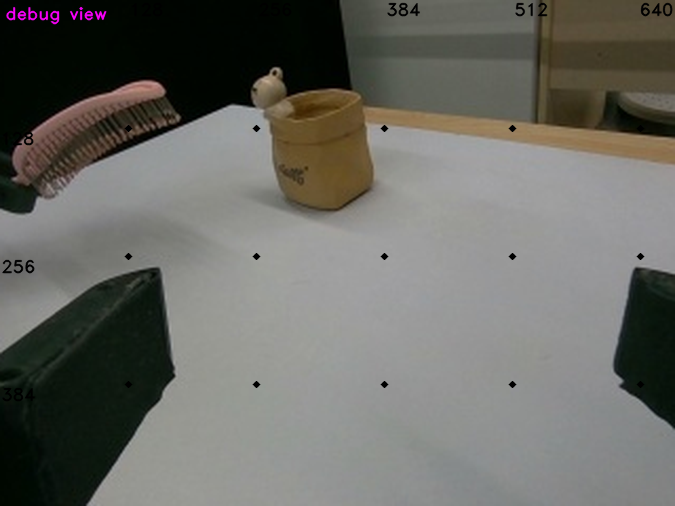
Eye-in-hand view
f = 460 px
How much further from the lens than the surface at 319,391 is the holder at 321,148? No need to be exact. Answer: Approximately 118 millimeters
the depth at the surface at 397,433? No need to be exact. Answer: Approximately 195 millimeters
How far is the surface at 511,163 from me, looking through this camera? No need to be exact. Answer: Approximately 379 millimeters
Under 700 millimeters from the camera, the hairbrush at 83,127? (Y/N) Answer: Y
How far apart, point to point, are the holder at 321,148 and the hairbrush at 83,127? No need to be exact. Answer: Approximately 163 millimeters
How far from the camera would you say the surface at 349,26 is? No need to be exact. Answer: Approximately 1711 millimeters
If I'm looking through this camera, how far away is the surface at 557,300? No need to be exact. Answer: Approximately 240 millimeters
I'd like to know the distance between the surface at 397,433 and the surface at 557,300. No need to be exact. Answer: Approximately 115 millimeters
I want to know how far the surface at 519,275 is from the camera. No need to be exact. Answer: Approximately 262 millimeters
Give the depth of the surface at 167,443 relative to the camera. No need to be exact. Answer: Approximately 213 millimeters
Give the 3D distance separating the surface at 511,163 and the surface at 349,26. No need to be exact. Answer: Approximately 1545 millimeters
